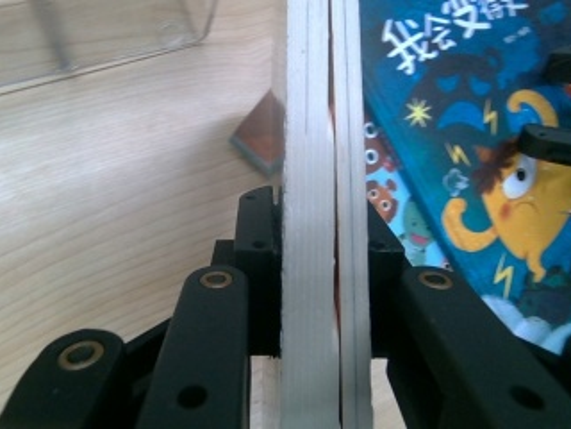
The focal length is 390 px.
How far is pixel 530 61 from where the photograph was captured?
0.267m

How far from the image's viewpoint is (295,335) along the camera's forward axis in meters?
0.071

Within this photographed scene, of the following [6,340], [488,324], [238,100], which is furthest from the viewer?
[238,100]

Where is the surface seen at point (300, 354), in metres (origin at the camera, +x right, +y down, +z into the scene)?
(0.003, 0.025, 0.070)

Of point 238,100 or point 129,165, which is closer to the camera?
point 129,165

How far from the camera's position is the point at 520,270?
251 mm

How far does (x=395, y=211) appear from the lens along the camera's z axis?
0.235 m

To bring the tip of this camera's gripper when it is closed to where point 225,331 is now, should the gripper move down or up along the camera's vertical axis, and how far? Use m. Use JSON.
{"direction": "down", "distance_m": 0.017}

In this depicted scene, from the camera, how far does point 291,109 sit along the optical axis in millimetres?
78

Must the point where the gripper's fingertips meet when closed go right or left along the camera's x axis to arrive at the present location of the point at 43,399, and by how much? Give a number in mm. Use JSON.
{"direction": "left", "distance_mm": 35}

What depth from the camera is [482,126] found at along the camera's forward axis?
0.250 m

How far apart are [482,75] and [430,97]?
0.043 meters

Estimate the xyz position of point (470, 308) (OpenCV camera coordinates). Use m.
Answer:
(0.032, 0.016, 0.069)

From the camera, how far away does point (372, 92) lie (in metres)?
0.228

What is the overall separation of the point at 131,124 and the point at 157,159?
0.081 ft

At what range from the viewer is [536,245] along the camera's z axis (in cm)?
25.6

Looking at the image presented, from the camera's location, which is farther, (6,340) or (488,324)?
(6,340)

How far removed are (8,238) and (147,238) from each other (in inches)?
2.72

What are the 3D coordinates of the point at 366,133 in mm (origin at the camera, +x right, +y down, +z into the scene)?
(48, -48, 233)

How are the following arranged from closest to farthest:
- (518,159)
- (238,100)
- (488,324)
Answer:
(488,324) → (238,100) → (518,159)

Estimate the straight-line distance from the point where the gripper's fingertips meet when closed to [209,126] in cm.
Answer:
13.5

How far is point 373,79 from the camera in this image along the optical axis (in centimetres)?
22.9

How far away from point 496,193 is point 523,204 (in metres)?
0.022

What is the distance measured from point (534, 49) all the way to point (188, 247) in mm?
262

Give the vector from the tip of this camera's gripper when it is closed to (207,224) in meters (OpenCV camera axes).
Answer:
(-0.048, 0.004, 0.110)

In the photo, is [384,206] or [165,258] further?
[384,206]

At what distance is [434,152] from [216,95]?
0.135 metres
